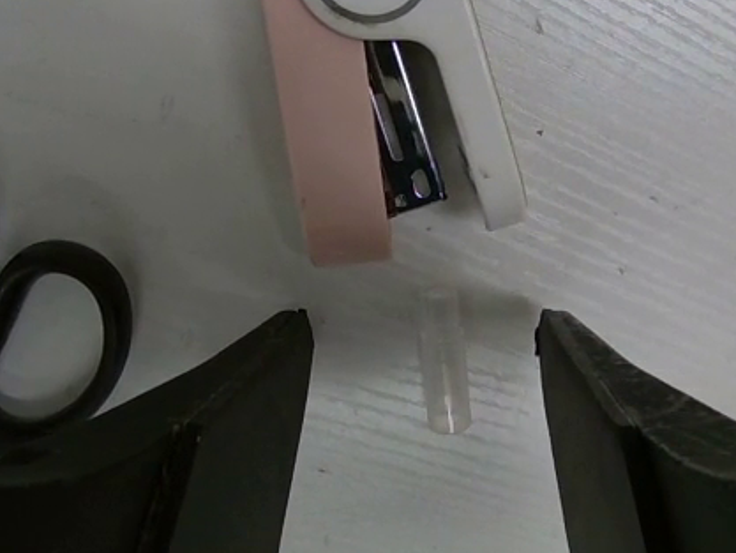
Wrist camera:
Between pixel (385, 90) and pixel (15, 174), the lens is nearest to pixel (385, 90).
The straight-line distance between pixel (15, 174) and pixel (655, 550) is 5.2 in.
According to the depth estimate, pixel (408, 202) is 4.9 in from the camera.
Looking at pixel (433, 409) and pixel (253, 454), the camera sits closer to pixel (253, 454).
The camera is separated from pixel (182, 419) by 3.5 in.
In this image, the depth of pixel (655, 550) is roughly 2.5 in.
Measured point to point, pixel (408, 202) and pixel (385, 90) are 0.8 in apart.
